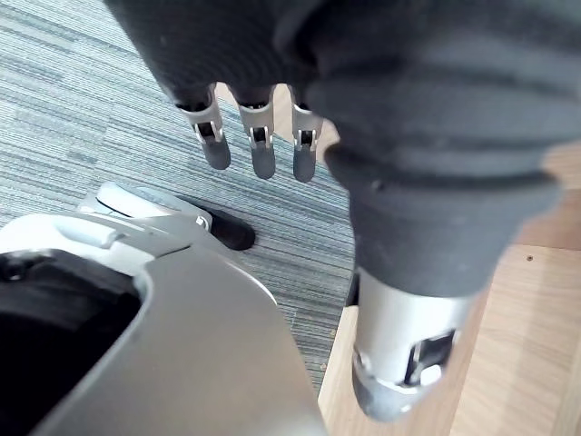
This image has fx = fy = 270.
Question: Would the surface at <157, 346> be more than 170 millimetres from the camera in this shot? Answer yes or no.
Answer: no

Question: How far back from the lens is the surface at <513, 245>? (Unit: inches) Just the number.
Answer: 26.5

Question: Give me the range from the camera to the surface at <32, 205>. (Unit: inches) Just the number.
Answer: 19.4

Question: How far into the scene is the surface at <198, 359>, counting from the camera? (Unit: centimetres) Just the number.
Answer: 7.8

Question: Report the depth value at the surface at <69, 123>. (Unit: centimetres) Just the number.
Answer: 50.3

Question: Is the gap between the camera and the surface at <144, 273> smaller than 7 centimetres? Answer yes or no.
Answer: no

